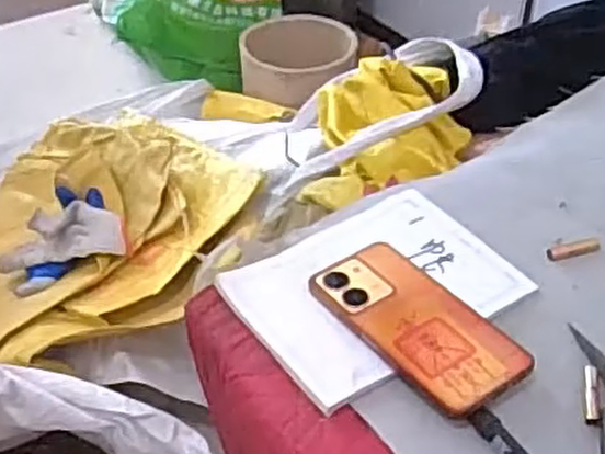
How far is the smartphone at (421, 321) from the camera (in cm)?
59.8
